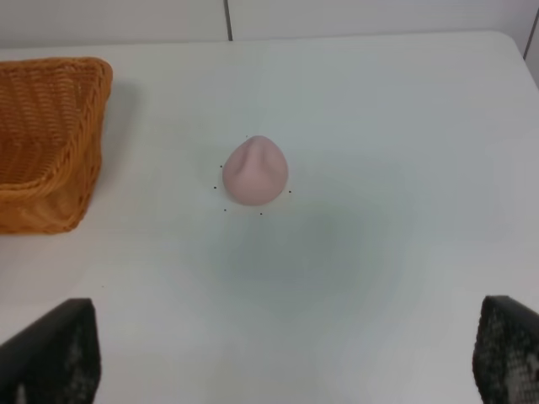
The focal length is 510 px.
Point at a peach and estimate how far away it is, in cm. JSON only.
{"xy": [254, 171], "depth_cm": 48.2}
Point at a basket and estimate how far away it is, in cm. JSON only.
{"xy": [46, 139], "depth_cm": 55.8}
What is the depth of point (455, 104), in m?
0.582
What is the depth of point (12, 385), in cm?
8.2
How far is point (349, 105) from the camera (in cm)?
58.6
